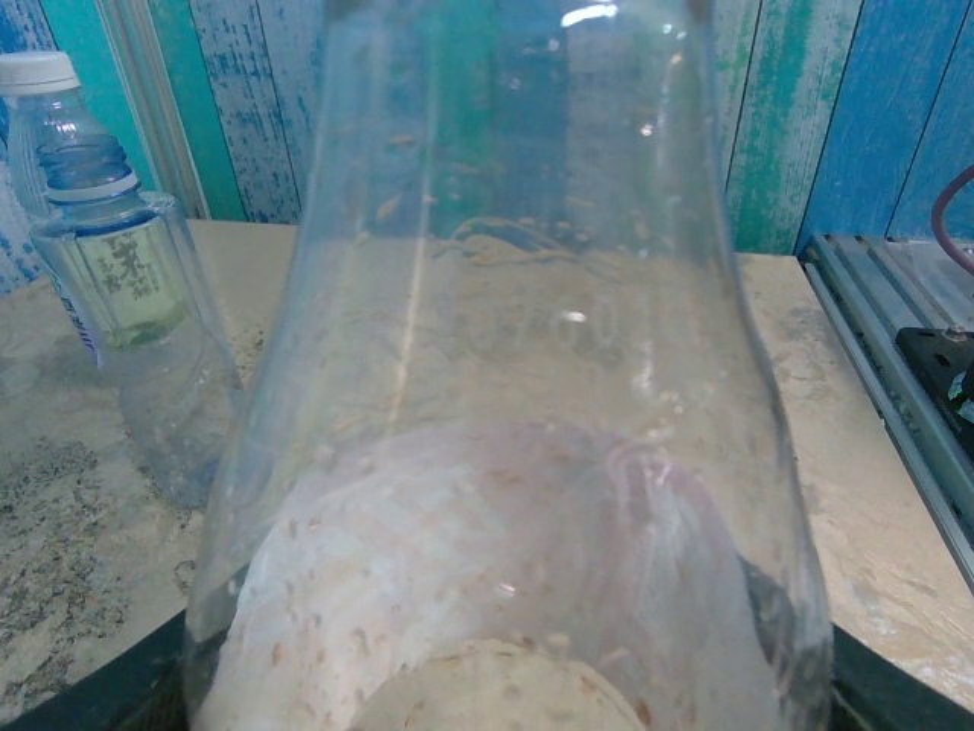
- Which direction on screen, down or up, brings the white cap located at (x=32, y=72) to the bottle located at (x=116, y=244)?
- down
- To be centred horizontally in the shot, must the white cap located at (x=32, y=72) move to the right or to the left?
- right
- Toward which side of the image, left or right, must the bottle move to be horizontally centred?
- right
